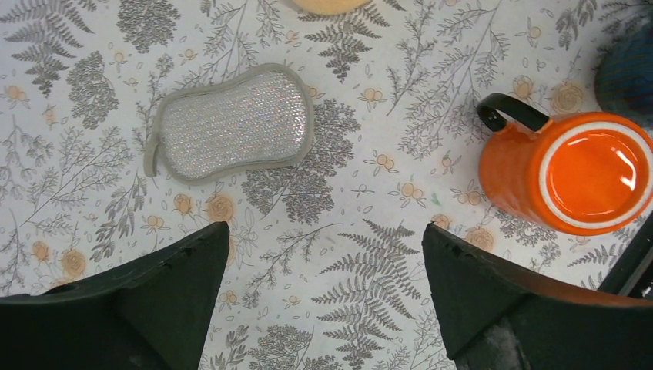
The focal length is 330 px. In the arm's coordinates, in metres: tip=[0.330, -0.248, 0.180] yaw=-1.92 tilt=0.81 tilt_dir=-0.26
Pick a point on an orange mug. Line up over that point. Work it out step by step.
Orange mug: pixel (565, 166)
Where the gripper would land: (343, 196)
Error right in the image ≈ 0.150 m
Error up in the image ≈ 0.029 m
Image right, in the arm's axes = (cos(yaw), sin(yaw)) = (cos(-1.92), sin(-1.92)) = (-0.342, -0.940)
Image up, in the arm's axes = (-sin(yaw), cos(yaw)) = (0.940, -0.342)
Move = error right · image right + error up · image up = 0.150 · (-0.342, -0.940) + 0.029 · (0.940, -0.342) = (-0.024, -0.151) m
New position = tip + move = (0.330, -0.248) + (-0.024, -0.151) = (0.306, -0.399) m
Length of the move = √((-0.024)² + (-0.151)²) = 0.153 m
Lined up to begin with (within 0.02 m)? 0.153 ≥ 0.02, so no
